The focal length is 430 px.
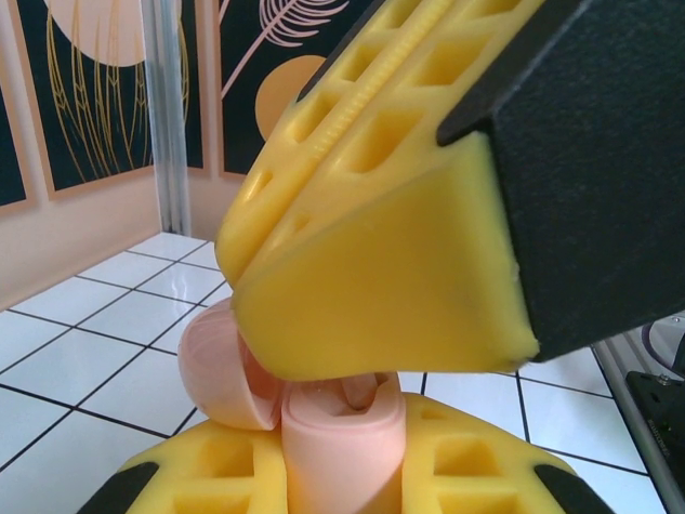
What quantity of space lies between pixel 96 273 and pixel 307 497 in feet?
2.14

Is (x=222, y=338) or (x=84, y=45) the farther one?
(x=84, y=45)

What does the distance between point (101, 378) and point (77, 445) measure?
0.274 feet

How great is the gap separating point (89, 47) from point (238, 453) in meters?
0.71

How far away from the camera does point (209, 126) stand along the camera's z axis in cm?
75.7

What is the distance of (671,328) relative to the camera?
1.973 ft

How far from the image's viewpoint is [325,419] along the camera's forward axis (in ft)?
0.21

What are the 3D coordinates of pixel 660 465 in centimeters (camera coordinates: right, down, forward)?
(28.0, 18.4, 37.4)

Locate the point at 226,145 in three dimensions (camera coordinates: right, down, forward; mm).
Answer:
(-207, -199, 763)

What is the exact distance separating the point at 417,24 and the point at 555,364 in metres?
0.53

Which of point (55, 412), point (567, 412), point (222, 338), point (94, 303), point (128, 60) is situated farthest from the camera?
point (128, 60)

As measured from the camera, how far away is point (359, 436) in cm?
6.1

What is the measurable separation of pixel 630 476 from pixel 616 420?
0.07 m

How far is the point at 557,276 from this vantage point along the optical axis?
0.05m

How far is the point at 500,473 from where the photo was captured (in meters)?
0.06

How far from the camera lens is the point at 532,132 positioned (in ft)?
0.14

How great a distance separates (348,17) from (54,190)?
0.49m

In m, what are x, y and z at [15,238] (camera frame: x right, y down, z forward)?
(-0.418, -0.024, 0.540)

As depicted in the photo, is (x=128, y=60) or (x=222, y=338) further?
(x=128, y=60)

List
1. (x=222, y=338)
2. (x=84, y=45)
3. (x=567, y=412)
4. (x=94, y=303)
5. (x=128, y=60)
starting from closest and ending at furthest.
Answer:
(x=222, y=338), (x=567, y=412), (x=94, y=303), (x=84, y=45), (x=128, y=60)

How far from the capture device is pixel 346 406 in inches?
2.76

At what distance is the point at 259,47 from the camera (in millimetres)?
685

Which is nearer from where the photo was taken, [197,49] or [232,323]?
[232,323]
